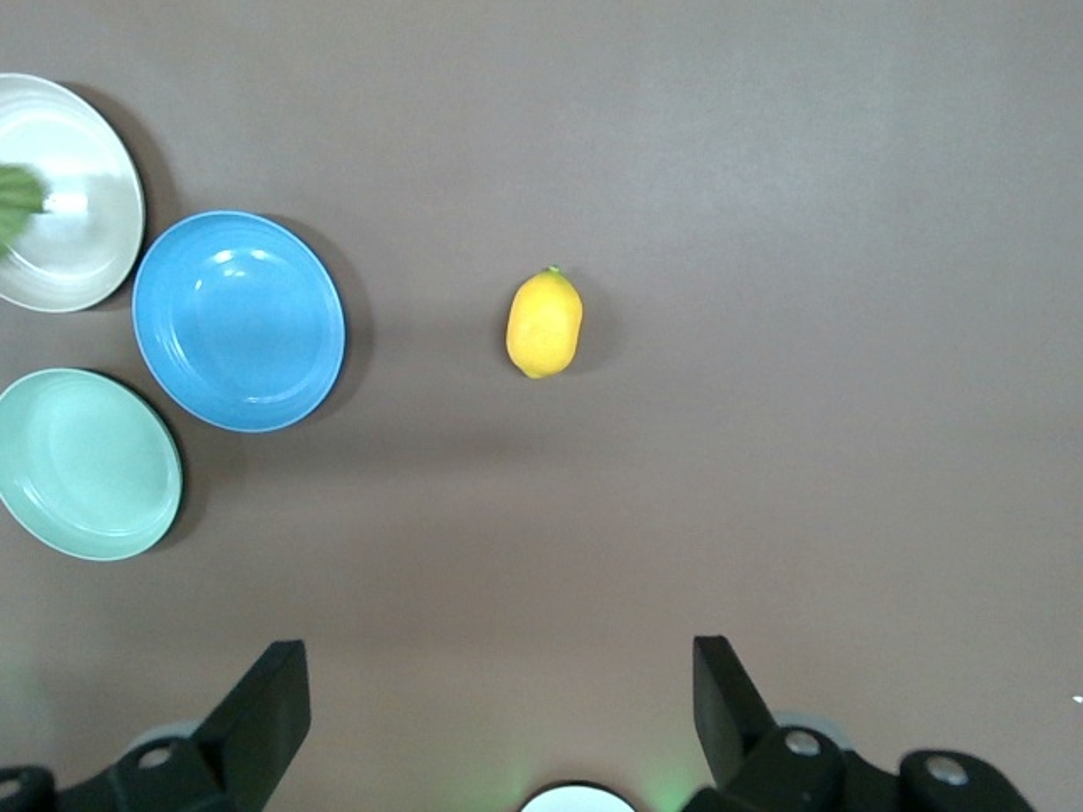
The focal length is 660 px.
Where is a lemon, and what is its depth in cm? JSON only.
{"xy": [547, 305], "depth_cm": 51.9}
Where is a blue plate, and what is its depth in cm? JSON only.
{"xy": [239, 317], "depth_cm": 60.5}
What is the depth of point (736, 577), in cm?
62.7
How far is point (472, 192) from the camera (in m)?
0.562
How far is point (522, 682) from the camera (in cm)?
68.1
